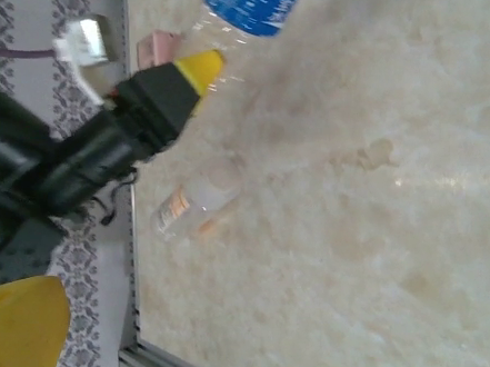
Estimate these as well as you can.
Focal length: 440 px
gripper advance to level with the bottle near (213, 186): 369 millimeters
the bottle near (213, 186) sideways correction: left by 76 millimeters
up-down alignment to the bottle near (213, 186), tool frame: down by 209 millimeters
